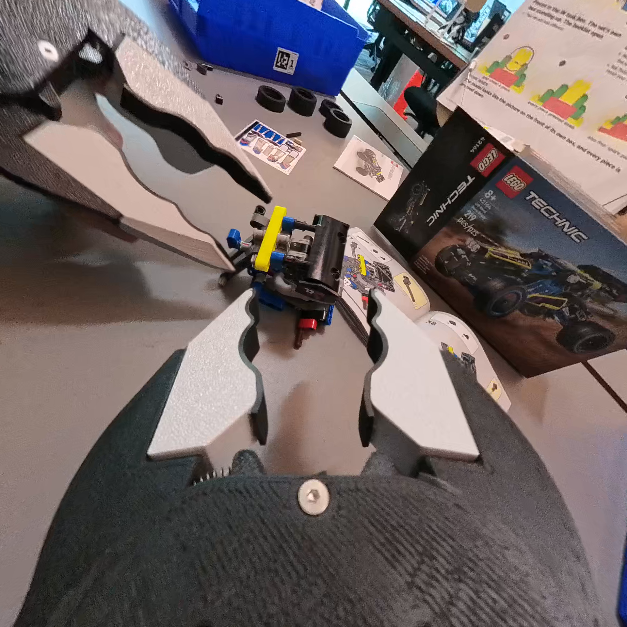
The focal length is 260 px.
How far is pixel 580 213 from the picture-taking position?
212mm

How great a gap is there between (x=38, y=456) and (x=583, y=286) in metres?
0.394

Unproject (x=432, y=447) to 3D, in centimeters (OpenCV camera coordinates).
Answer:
(2.8, 3.2, 6.2)

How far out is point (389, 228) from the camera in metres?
0.326

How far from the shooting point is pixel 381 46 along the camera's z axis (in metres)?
3.495

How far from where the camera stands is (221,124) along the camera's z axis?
160 mm

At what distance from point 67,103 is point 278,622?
212 millimetres

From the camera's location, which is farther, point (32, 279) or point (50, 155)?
point (32, 279)

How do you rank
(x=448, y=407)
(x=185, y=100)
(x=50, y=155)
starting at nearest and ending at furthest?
(x=448, y=407) → (x=50, y=155) → (x=185, y=100)

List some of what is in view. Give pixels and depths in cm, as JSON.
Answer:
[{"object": "open instruction booklet", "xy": [400, 271], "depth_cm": 29.5}, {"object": "blue bin", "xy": [271, 37], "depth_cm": 39.9}, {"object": "sticker sheet", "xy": [271, 146], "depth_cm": 34.7}, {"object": "red-capped brown axle", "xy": [298, 340], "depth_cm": 20.8}, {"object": "printed toy box", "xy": [525, 258], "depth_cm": 24.7}, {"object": "yellow beam", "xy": [269, 239], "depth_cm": 17.2}]

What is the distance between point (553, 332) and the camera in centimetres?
26.1

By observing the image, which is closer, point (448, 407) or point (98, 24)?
point (448, 407)

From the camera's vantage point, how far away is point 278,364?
7.77 inches

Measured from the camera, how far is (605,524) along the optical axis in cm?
24.2

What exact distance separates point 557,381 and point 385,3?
2272mm

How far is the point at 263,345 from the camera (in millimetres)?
200

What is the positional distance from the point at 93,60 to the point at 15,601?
0.231m

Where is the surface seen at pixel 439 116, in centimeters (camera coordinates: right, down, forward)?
(19.6, -30.6, 40.8)
